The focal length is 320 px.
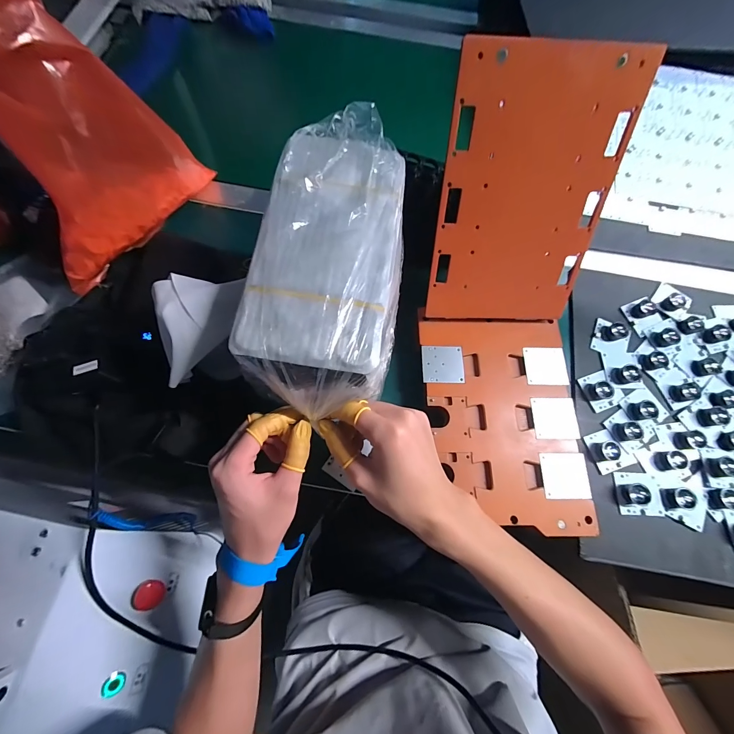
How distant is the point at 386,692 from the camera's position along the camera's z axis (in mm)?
333

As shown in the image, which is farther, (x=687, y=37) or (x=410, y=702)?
(x=687, y=37)

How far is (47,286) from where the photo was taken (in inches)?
15.94

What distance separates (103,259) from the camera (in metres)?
0.385

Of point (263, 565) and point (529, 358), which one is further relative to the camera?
point (529, 358)

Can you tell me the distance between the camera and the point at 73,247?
0.370 meters

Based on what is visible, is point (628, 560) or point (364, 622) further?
point (364, 622)

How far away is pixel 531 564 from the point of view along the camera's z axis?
27.9 centimetres

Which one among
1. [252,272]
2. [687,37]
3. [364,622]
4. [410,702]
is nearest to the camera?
[252,272]

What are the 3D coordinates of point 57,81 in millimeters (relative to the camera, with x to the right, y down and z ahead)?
(-267, -245, 278)

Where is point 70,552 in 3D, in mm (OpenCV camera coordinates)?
(-313, 196, 340)

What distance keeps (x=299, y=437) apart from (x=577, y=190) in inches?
13.59

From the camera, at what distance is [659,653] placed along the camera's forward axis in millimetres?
547

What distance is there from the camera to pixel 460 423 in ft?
1.157

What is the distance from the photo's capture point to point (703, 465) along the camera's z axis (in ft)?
1.196

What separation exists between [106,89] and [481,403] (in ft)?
1.591

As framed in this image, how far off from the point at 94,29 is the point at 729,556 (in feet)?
4.046

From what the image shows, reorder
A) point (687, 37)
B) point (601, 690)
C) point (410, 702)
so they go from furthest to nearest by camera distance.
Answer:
point (687, 37), point (410, 702), point (601, 690)

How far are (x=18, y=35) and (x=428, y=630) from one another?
69.3 cm

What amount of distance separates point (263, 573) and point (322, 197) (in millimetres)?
318

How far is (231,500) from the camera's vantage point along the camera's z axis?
0.251 meters

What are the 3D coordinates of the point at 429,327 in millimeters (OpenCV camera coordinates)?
(74, -46, 380)

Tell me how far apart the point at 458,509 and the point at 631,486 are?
0.734 ft
